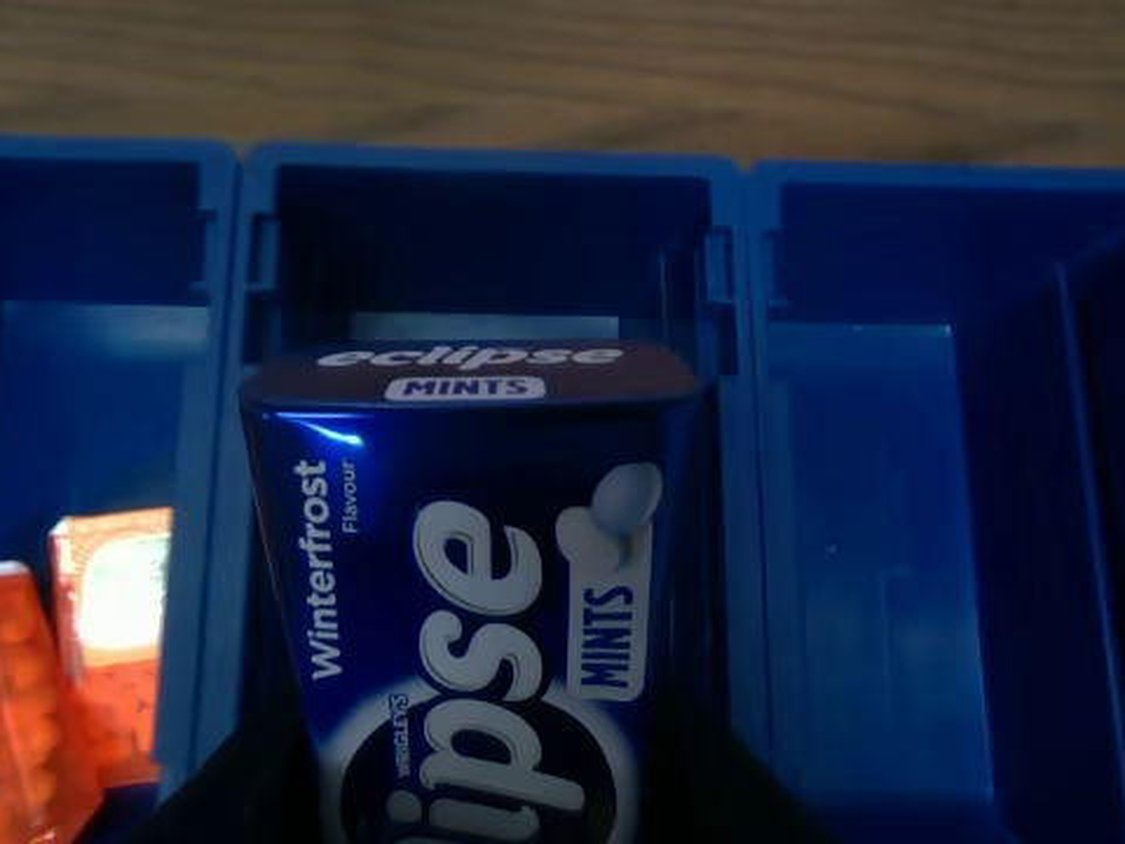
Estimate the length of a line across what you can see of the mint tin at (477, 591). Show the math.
True size ~ 3.3 cm
Opposite edges: (280, 591), (655, 591)
Size in the image = 655 - 280 = 375 px
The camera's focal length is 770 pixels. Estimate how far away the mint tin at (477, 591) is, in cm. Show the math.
Depth = focal length * true size / size in the image = 770 * 3.3 / 375 = 6.8 cm
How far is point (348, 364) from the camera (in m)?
0.07
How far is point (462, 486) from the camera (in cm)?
6.4
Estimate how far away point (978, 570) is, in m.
0.22
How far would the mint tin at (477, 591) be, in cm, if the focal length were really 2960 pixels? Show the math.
Depth = focal length * true size / size in the image = 2960 * 3.3 / 375 = 26.0 cm
